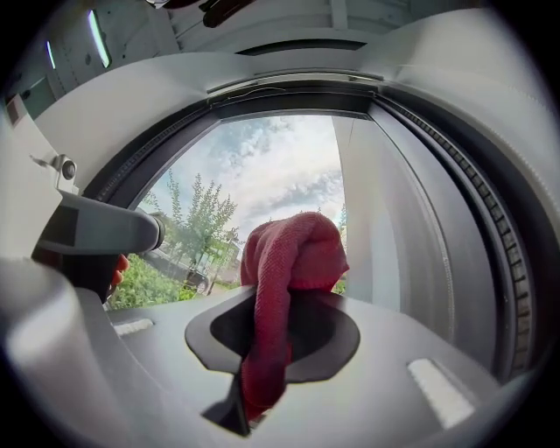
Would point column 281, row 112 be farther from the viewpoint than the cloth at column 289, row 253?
Yes
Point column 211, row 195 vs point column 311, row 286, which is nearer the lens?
Point column 311, row 286
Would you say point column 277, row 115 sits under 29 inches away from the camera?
Yes
